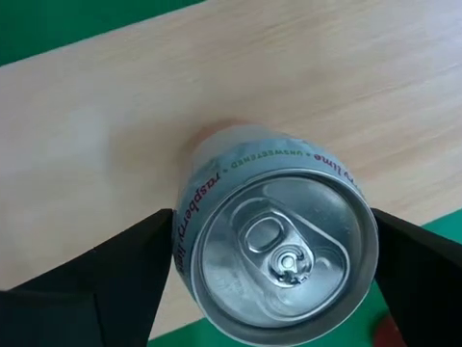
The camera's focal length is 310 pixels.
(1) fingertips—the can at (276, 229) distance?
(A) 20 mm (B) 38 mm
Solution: A
